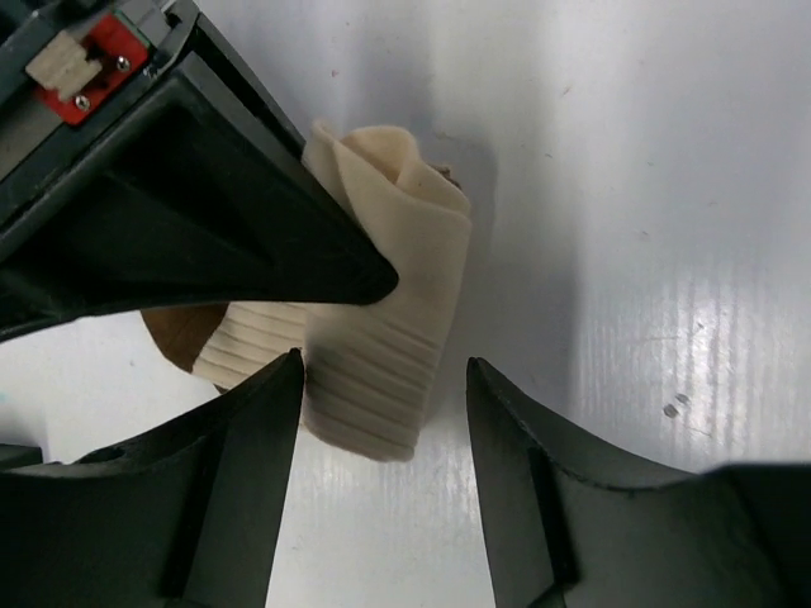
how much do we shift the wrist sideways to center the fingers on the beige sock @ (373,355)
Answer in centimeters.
left by 0.3 cm
